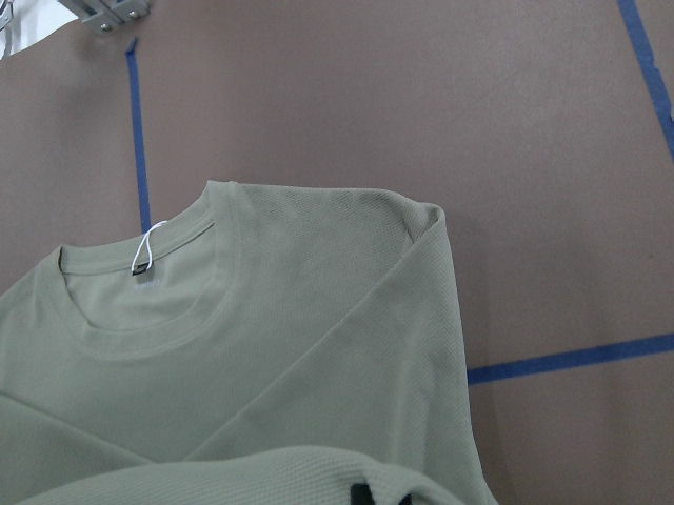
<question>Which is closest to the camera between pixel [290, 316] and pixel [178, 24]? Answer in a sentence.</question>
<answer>Between pixel [290, 316] and pixel [178, 24], the one closer to the camera is pixel [290, 316].</answer>
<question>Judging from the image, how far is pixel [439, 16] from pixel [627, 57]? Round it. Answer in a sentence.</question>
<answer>The estimated distance from pixel [627, 57] to pixel [439, 16] is 14 cm.</answer>
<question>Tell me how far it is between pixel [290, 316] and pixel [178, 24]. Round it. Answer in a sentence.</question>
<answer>From pixel [290, 316] to pixel [178, 24] it is 30 cm.</answer>
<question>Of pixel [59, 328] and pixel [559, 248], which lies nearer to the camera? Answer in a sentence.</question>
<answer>Between pixel [59, 328] and pixel [559, 248], the one more in the foreground is pixel [559, 248].</answer>
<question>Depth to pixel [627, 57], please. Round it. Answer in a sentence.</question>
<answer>From the lens, pixel [627, 57] is about 33 cm away.</answer>
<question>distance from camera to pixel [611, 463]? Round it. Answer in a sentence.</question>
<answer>The photo places pixel [611, 463] at a depth of 29 cm.</answer>
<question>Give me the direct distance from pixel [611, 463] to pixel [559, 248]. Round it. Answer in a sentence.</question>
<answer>Going straight from pixel [611, 463] to pixel [559, 248] covers 13 cm.</answer>
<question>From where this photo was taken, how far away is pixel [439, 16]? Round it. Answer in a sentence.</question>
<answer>In this image, the depth of pixel [439, 16] is roughly 37 cm.</answer>
